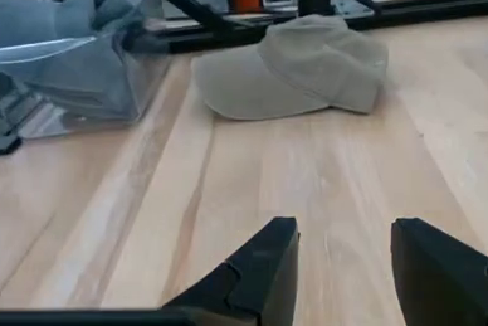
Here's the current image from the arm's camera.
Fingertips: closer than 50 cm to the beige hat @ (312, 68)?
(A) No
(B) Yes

B

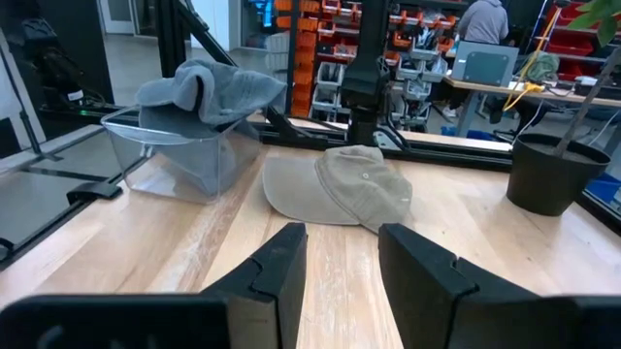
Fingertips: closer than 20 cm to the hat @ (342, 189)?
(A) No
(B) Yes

A

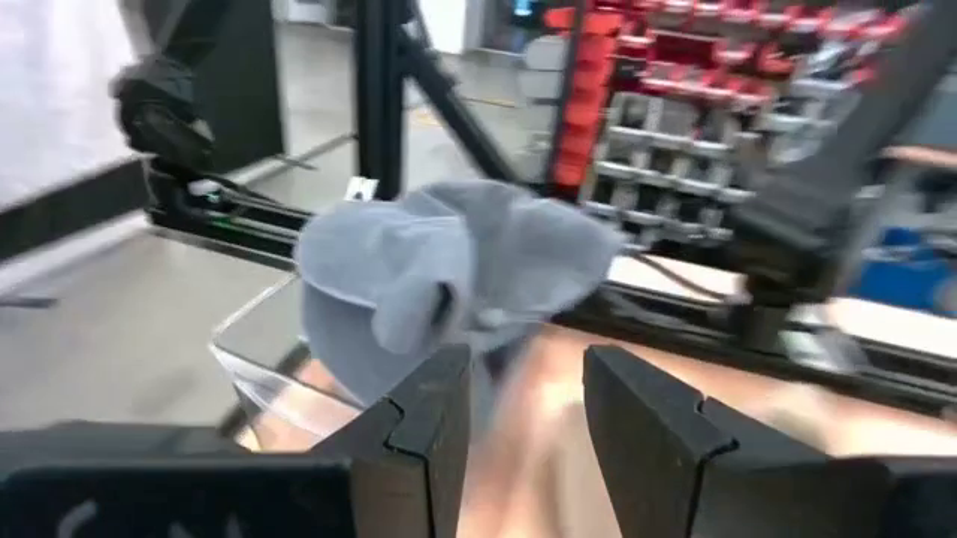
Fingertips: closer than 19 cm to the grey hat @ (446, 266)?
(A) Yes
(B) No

A

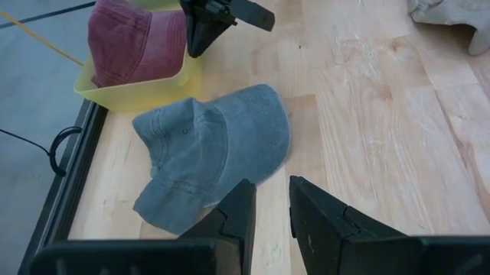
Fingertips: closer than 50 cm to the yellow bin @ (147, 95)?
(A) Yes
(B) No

A

